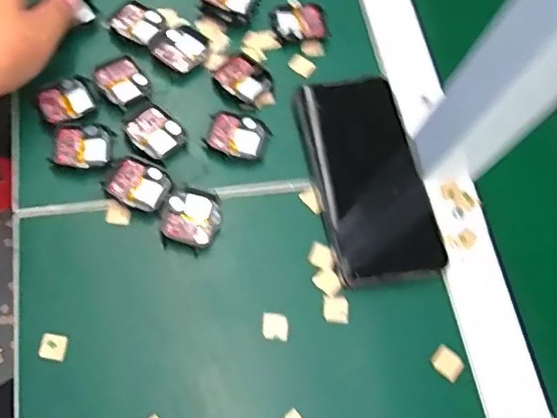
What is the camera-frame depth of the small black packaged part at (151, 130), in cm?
42.1
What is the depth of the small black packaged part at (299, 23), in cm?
46.6
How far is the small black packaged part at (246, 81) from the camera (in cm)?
44.2
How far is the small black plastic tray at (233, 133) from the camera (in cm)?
42.2
